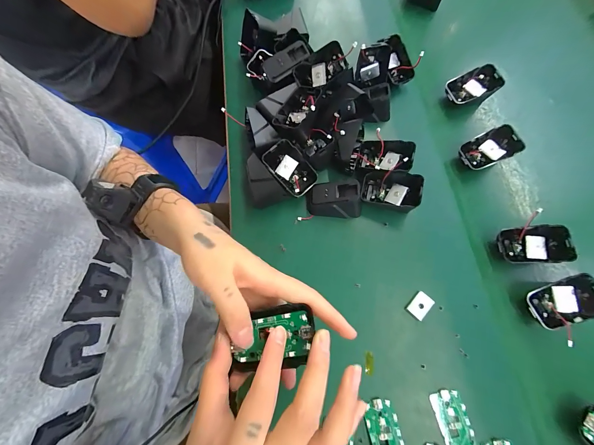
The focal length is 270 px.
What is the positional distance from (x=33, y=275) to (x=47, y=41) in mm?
442

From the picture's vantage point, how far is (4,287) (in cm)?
15.7

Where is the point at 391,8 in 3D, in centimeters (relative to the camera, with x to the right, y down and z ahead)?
(17.5, -39.6, 49.1)

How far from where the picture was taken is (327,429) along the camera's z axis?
0.165 meters

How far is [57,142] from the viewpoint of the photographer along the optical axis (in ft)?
0.763

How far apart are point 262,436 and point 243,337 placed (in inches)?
2.39

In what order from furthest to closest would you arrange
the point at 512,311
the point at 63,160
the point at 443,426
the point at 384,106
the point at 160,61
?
the point at 160,61, the point at 384,106, the point at 512,311, the point at 443,426, the point at 63,160

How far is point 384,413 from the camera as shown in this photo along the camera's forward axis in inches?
10.81

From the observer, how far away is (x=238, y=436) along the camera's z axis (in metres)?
0.159

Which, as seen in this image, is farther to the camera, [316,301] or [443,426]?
[443,426]

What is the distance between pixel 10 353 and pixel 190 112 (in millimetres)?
546

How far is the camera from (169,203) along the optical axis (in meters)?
0.255

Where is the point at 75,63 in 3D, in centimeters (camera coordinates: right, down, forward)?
(-37.2, -26.6, 44.5)

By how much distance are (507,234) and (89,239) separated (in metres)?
0.438

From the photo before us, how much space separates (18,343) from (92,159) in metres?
0.193

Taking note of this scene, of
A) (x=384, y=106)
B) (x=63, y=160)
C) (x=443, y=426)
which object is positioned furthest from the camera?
(x=384, y=106)

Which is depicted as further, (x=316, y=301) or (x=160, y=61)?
(x=160, y=61)

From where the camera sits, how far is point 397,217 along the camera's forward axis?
346 mm

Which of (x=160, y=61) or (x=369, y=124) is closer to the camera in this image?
(x=369, y=124)

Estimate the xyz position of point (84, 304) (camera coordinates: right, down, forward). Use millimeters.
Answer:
(-167, 65, 209)

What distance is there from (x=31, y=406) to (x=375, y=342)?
0.951ft

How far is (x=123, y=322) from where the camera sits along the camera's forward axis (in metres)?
0.284

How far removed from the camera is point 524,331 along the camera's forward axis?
30.5 cm
